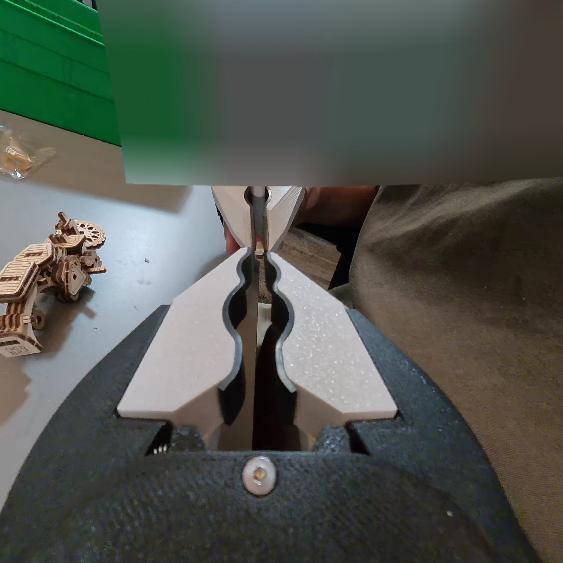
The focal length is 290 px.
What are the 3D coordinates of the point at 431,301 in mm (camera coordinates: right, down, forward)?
(85, 11, 171)

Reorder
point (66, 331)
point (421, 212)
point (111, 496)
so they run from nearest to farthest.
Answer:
point (111, 496)
point (66, 331)
point (421, 212)

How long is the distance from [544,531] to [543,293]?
0.09 metres

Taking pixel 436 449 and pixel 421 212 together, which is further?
pixel 421 212

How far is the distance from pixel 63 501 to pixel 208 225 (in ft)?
0.96

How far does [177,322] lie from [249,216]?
0.09m

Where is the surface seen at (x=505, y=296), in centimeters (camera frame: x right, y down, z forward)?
(10.5, 0.7, 14.2)

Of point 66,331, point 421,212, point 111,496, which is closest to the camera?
point 111,496

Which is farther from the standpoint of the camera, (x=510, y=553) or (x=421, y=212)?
(x=421, y=212)

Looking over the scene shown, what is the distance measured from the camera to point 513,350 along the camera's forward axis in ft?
0.42

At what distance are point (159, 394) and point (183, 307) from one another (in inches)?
1.28

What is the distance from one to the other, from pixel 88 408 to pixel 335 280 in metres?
0.38

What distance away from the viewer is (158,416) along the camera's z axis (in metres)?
0.06

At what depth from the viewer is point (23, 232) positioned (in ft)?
0.65

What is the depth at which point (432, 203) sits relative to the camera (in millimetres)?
210

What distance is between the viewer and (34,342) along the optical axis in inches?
5.28

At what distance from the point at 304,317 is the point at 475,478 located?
0.05 metres

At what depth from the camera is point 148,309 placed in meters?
0.20

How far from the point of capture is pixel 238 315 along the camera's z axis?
0.10 meters

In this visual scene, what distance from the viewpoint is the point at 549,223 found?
0.438 feet

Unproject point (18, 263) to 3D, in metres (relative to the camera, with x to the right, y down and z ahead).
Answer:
(-0.136, -0.009, 0.139)

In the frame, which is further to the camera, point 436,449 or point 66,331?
point 66,331

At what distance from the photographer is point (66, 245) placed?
171mm
